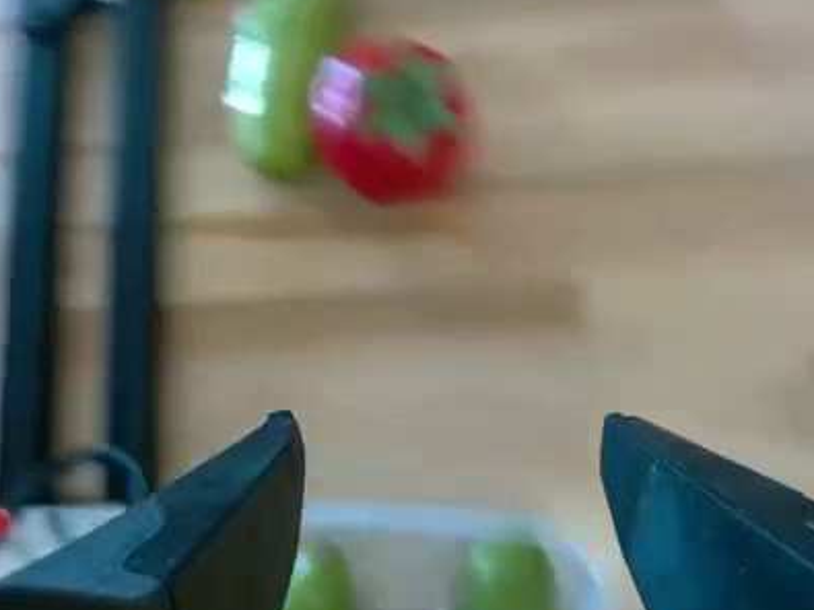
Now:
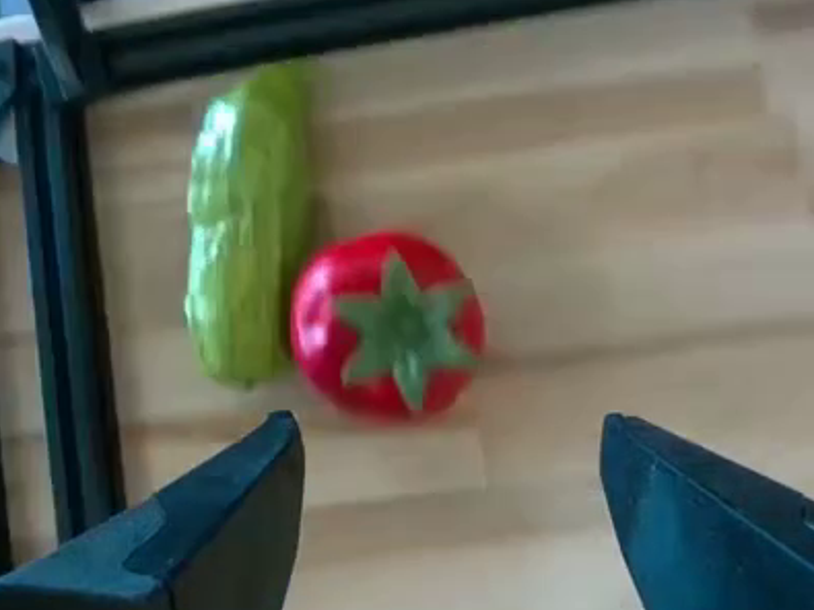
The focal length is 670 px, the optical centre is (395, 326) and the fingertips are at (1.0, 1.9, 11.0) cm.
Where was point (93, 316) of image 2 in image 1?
[156, 132]
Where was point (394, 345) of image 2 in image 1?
[405, 114]
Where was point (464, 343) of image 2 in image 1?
[454, 113]
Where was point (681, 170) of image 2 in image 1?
[644, 41]
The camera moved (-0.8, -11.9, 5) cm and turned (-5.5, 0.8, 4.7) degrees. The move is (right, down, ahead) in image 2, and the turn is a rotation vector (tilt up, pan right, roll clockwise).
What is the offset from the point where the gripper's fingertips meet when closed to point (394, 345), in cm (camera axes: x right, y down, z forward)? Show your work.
Match in image 1: (405, 114)
Lens distortion: small
With the camera's turn undone = (405, 114) rotated by (5.5, -0.8, -4.7) degrees = (375, 41)
Parallax in y = 41 − 345 = -304 px
Pixels from centre = 41 − 326 = -285 px
Depth = (focal length × move down − pixels from centre × move ahead) / parallax = (670 × (-11.9) − (-285) × 5) / (-304) = (-7973 − (-1425)) / (-304) = -6548 / (-304) = 21.5 cm
Right of the camera = (x − centre x) × depth / focal length = (394 − 395) × 21.5 / 670 = 0.0 cm
Down from the camera = (y − centre y) × depth / focal length = (345 − 326) × 21.5 / 670 = 0.6 cm
Offset = (right, down, depth) − fingertips = (0.0, 0.6, 21.5) − (1.0, 1.9, 11.0) = (-1.0, -1.3, 10.5) cm
If I closed now, would that point be between the fingertips? no
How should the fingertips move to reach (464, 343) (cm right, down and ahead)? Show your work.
Match in image 1: (454, 113)
Lens distortion: small
With the camera's turn undone = (454, 113) rotated by (5.5, -0.8, -4.7) degrees = (426, 36)
Parallax in y = 36 − 343 = -307 px
Pixels from centre = 36 − 326 = -290 px
Depth = (focal length × move down − pixels from centre × move ahead) / parallax = (670 × (-11.9) − (-290) × 5) / (-307) = (-7973 − (-1450)) / (-307) = -6523 / (-307) = 21.2 cm
Right of the camera = (x − centre x) × depth / focal length = (464 − 395) × 21.2 / 670 = 2.2 cm
Down from the camera = (y − centre y) × depth / focal length = (343 − 326) × 21.2 / 670 = 0.5 cm
Offset = (right, down, depth) − fingertips = (2.2, 0.5, 21.2) − (1.0, 1.9, 11.0) = (1.2, -1.4, 10.2) cm
If I closed now, would that point be between the fingertips? no
